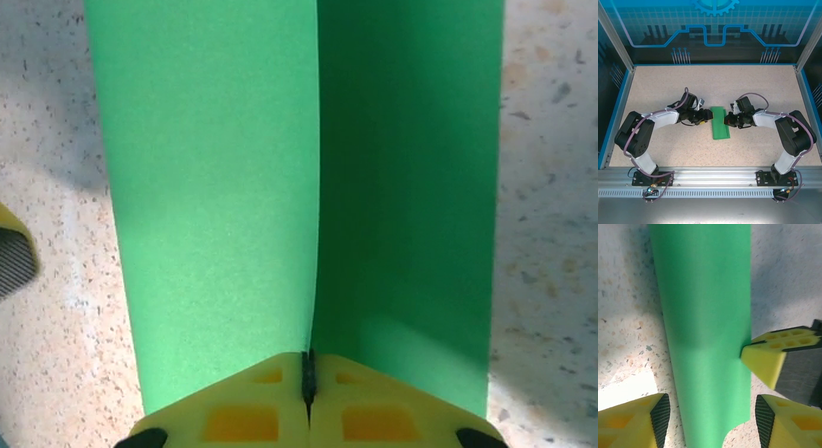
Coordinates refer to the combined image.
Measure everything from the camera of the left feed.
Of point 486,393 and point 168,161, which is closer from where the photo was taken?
point 486,393

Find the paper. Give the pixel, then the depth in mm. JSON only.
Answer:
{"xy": [208, 155], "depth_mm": 139}

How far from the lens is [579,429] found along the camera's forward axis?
0.282ft

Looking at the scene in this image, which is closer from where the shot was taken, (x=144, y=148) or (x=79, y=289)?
(x=144, y=148)

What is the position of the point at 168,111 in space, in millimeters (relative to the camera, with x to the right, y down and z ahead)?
(-42, -37, 149)

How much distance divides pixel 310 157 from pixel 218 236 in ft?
0.152

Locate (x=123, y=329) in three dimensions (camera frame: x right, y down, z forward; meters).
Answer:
(-0.076, 0.046, 0.204)

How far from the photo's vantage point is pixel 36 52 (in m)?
0.212

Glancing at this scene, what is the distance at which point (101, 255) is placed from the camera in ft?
0.675

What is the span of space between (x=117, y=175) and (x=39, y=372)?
186mm

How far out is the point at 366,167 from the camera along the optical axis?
0.101 metres

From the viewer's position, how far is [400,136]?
3.73 inches

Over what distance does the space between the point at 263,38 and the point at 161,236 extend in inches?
3.26

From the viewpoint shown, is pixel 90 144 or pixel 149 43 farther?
pixel 90 144

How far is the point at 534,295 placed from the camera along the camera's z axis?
3.41 inches

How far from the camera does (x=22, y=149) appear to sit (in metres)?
0.247

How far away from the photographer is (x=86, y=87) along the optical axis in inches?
7.33

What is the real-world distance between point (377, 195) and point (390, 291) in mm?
22
